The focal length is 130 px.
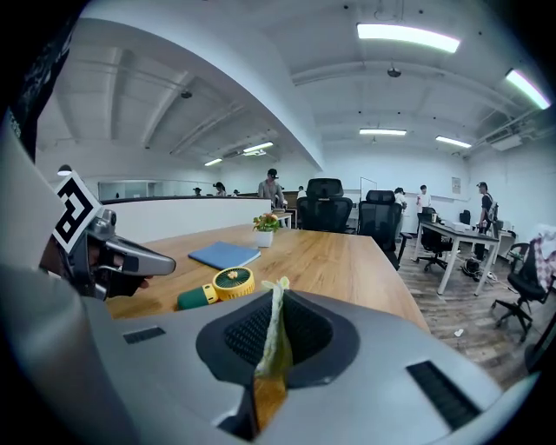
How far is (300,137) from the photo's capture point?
2.391 metres

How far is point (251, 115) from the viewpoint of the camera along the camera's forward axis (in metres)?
2.993

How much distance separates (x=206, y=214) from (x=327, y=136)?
4853 mm

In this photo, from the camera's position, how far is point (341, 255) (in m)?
0.462

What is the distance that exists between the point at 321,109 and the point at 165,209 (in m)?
4.010

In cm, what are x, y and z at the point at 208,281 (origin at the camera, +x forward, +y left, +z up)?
(27.9, 17.3, -13.3)

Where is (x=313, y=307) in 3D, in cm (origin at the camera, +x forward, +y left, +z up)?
(7.4, -2.0, -5.1)

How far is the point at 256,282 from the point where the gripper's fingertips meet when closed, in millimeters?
205

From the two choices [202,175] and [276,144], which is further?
[202,175]

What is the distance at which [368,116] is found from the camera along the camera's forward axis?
101.73 inches

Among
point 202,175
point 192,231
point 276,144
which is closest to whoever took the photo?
point 192,231

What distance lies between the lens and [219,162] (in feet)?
18.347

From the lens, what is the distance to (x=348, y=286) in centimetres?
26.7

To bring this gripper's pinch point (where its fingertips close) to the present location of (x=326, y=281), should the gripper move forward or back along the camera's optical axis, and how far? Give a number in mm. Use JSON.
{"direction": "forward", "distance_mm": 188}

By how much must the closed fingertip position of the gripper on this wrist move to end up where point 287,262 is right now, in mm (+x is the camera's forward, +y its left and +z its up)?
(294, -25, -63)

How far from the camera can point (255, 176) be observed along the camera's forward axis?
18.220ft

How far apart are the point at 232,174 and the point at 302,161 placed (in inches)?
129.70

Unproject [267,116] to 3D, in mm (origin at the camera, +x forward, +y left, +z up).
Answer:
(1588, 205, 1579)

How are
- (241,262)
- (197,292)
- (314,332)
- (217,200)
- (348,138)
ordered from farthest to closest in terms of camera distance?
(348,138) → (217,200) → (241,262) → (197,292) → (314,332)

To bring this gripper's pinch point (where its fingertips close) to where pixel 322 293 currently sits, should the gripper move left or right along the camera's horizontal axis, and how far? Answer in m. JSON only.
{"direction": "right", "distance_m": 0.093}

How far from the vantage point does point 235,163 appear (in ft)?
18.786

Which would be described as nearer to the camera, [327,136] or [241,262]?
[241,262]

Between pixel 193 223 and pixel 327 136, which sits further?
pixel 327 136

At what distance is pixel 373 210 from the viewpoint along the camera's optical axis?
142.4 centimetres

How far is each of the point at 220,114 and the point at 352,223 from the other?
508.0 cm

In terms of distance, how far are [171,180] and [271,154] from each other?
429.1 cm

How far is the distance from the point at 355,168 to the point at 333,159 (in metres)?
0.861
